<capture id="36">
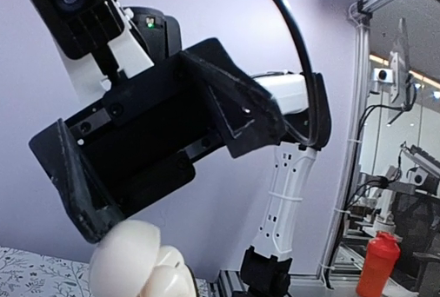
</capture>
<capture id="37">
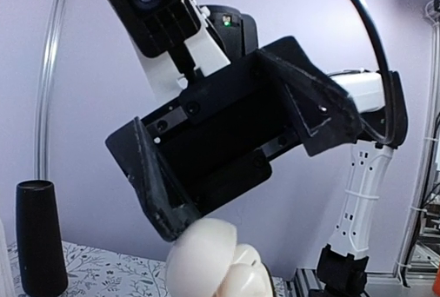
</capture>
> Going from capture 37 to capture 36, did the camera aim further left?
no
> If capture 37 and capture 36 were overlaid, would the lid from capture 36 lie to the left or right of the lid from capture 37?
left
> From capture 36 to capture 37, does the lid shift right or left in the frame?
right
